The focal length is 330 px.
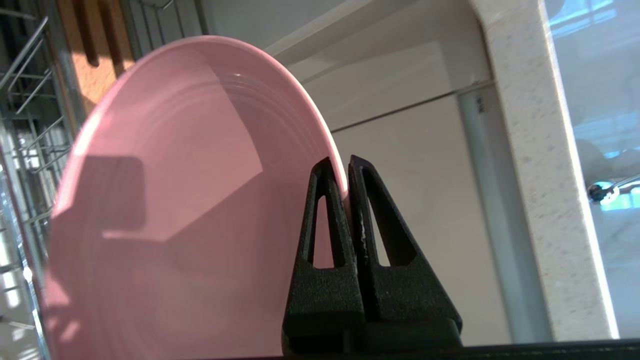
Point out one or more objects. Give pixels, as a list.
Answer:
- large pink plate (175, 199)

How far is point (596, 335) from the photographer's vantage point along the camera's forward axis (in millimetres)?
242

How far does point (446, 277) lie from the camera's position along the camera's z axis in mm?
331

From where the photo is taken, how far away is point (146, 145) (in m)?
0.19

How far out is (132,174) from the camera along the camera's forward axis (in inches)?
7.48

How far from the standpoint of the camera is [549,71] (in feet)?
0.77

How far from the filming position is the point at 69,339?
6.67 inches
